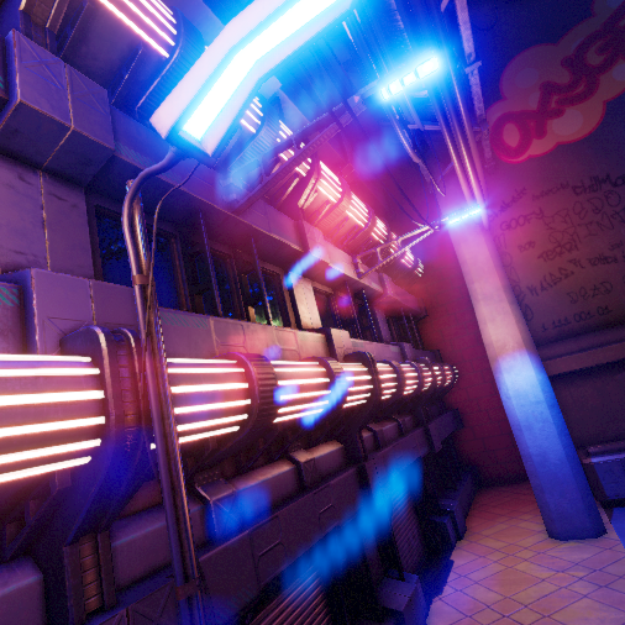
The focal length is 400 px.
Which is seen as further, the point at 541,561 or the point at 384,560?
the point at 541,561

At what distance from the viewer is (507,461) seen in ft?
48.2

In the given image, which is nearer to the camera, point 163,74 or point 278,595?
point 278,595

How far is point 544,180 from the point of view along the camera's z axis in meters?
13.5

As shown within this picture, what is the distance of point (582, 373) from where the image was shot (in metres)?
11.9

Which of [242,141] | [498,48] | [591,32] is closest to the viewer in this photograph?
[242,141]

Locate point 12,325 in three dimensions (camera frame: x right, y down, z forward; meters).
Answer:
(-2.11, 0.09, 2.78)

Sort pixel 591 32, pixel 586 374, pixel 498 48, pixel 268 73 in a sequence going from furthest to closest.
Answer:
1. pixel 498 48
2. pixel 591 32
3. pixel 586 374
4. pixel 268 73

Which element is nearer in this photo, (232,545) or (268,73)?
(268,73)

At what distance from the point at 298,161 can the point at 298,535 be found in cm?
486

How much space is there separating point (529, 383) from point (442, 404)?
20.2 ft

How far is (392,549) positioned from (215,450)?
5.30 metres

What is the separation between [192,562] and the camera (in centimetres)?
221

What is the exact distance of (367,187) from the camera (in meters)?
15.1

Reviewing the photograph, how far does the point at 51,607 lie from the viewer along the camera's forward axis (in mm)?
2588

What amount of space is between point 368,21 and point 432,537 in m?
11.3

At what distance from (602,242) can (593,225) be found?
623 mm

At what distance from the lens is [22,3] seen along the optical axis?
3.80 meters

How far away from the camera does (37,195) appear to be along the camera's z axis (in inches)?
148

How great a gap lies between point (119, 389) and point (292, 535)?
10.1ft

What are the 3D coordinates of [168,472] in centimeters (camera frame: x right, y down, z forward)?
(-85, 94, 230)

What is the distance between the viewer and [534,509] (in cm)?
1116

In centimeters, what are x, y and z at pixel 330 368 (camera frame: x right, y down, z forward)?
(25, 80, 557)
